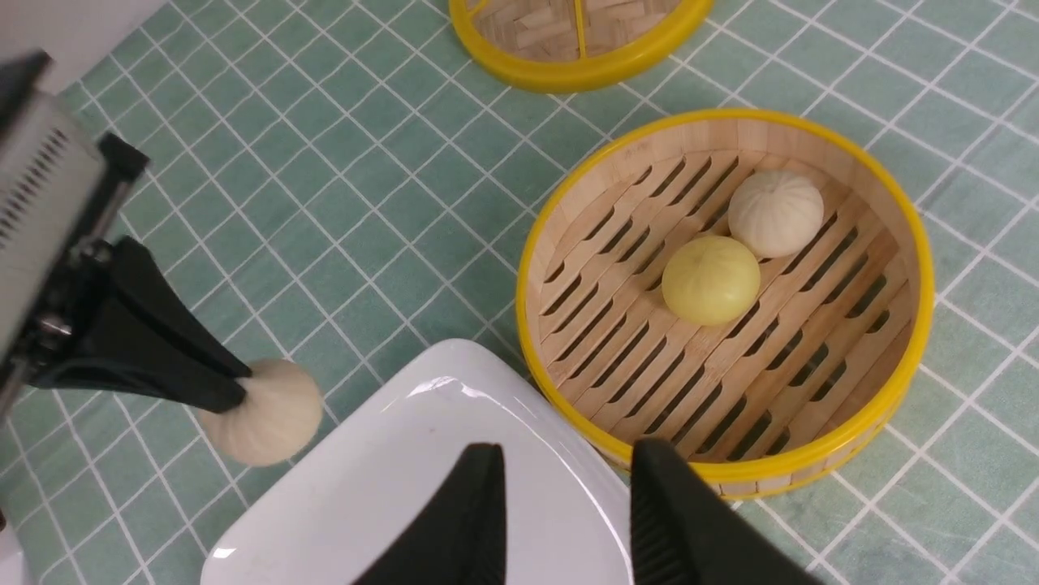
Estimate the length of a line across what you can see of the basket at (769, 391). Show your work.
True size: about 22.0 cm
Edges: (528, 238), (921, 354)
Apparent size = sqrt((921 - 528)^2 + (354 - 238)^2) = 410 px
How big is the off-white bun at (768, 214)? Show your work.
True size: about 5.1 cm
Edges: (728, 214), (822, 214)
Apparent size = 822 - 728 = 94 px
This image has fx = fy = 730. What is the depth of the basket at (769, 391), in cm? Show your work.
Depth = focal length * true size / apparent size = 730 * 22.0 / 410 = 39.2 cm
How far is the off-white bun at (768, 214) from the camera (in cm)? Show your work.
Depth = focal length * true size / apparent size = 730 * 5.1 / 94 = 39.6 cm
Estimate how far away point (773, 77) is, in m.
0.53
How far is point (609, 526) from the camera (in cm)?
41.8
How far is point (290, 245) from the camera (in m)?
0.58
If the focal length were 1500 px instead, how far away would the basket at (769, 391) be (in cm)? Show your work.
Depth = focal length * true size / apparent size = 1500 * 22.0 / 410 = 80.5 cm
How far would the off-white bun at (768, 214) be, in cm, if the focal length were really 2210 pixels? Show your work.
Depth = focal length * true size / apparent size = 2210 * 5.1 / 94 = 119.9 cm
